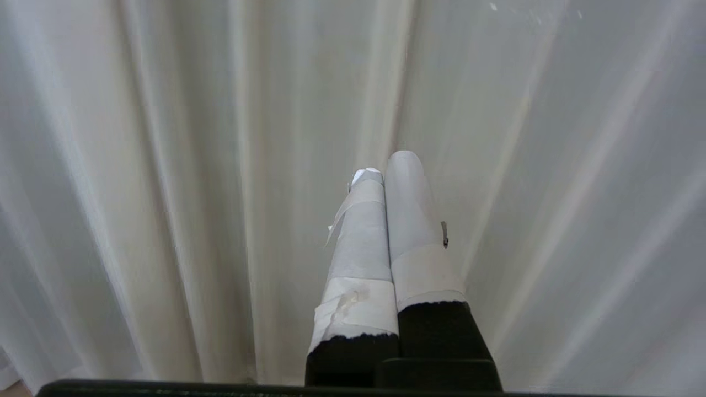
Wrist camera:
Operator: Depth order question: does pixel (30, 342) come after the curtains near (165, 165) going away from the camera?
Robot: Yes
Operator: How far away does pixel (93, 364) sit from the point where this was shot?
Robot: 92.1 centimetres
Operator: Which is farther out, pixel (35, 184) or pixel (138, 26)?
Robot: Pixel (35, 184)
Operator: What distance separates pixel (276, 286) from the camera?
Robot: 74.9 centimetres
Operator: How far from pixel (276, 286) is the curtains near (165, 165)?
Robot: 33.2 centimetres
